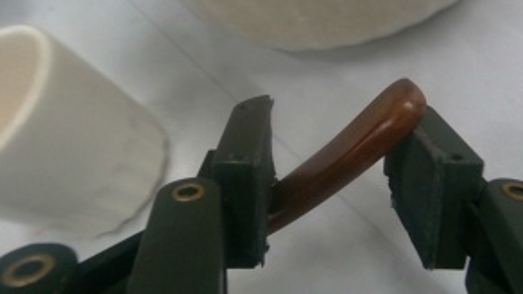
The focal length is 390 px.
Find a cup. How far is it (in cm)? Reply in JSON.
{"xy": [40, 147], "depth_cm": 11.7}
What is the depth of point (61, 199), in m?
0.133
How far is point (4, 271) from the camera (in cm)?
5.5
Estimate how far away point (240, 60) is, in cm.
18.9
